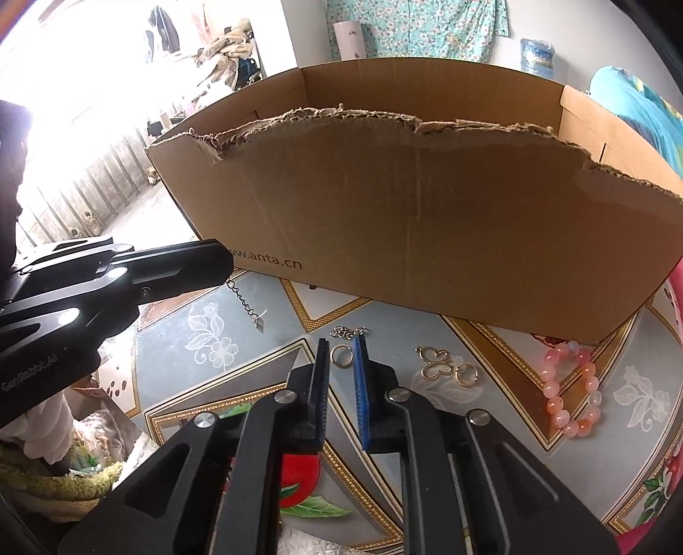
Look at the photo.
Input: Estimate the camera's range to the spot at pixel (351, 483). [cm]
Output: 9.7 cm
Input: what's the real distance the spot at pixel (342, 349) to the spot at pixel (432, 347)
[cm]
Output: 5.0 cm
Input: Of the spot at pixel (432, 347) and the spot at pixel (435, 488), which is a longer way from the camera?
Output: the spot at pixel (432, 347)
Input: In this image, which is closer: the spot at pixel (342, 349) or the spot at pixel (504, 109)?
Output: the spot at pixel (342, 349)
